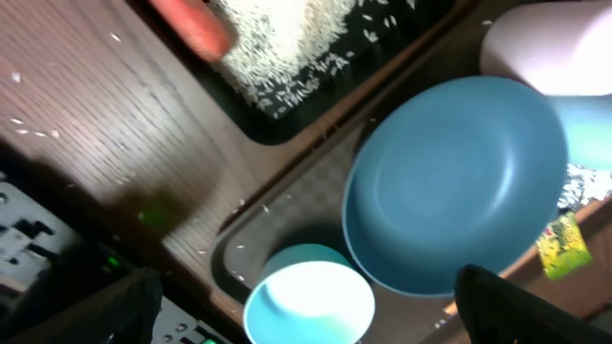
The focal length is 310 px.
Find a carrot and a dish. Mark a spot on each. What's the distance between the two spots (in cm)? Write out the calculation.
Carrot: pixel (191, 23), depth ≈ 20.5 cm
Dish: pixel (459, 182), depth ≈ 30.8 cm
Difference in the image plane ≈ 25.2 cm
Depth difference = 30.8 - 20.5 = 10.3 cm
Total distance = sqrt(difference in the image plane^2 + depth difference^2) = sqrt(25.2^2 + 10.3^2) = 27.2 cm
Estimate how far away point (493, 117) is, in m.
0.274
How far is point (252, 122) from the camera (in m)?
0.260
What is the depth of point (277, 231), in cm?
30.2
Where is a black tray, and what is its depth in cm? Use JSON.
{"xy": [286, 120], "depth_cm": 26.4}
